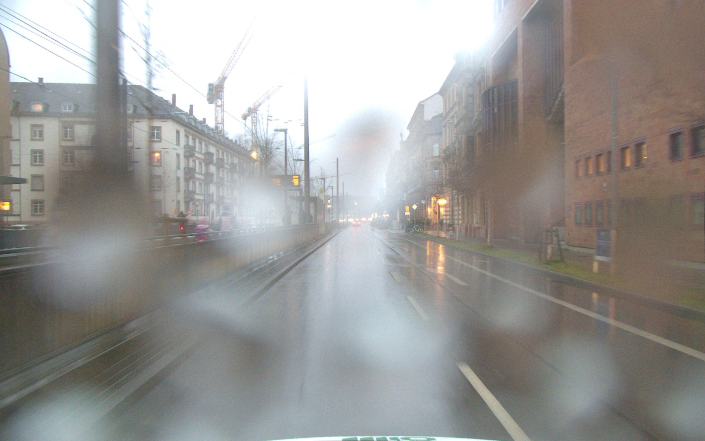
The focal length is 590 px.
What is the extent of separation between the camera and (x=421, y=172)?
70.9m

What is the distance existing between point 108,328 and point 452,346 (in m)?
3.97

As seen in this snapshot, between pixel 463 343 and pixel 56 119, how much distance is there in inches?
3283

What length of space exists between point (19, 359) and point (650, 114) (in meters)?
20.7

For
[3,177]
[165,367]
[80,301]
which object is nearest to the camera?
[80,301]

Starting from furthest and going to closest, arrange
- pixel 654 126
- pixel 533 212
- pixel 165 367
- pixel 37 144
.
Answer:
1. pixel 37 144
2. pixel 533 212
3. pixel 654 126
4. pixel 165 367

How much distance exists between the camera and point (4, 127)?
185ft

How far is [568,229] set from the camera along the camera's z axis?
1181 inches

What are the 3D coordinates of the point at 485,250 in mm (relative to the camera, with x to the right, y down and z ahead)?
(6421, 1601, 29925)

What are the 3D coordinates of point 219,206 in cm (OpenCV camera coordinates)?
(-370, -27, 1579)

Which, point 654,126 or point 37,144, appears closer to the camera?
point 654,126

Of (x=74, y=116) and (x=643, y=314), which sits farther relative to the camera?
(x=74, y=116)

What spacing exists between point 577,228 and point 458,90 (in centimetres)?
2777

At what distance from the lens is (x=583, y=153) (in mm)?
26365

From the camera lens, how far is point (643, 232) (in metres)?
20.7

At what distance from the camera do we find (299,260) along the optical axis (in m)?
20.4

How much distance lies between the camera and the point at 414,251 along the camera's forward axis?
7118 cm

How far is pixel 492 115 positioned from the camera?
3918 centimetres

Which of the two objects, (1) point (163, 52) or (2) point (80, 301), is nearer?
(2) point (80, 301)

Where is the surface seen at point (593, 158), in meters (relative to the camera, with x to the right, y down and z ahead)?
(10.06, -2.39, 25.38)

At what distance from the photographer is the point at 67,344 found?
4.92 metres

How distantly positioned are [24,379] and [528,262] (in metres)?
19.6

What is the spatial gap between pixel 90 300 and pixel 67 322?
1.00ft
